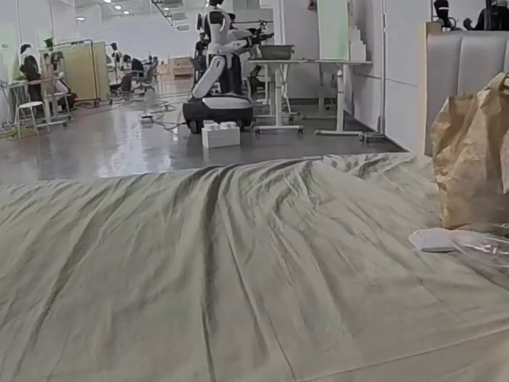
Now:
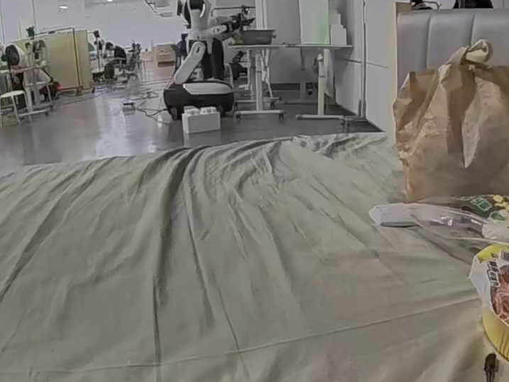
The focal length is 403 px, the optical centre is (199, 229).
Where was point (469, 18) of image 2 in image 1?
[501, 41]
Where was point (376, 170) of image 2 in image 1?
[410, 193]
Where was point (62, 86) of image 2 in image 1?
[79, 98]
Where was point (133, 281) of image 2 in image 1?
[179, 307]
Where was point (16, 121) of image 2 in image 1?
[34, 131]
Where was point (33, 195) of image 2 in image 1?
[64, 212]
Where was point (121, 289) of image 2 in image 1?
[168, 315]
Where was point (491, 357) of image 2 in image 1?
out of view
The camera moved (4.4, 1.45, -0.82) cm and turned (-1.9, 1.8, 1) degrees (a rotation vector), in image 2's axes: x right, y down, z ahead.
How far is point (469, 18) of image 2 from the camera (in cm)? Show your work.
In image 1: (501, 41)
Lens distortion: too large to triangulate
Depth by eye: about 64.9 cm
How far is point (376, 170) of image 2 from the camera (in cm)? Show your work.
In image 1: (410, 193)
Lens distortion: too large to triangulate
Depth by eye: about 77.5 cm
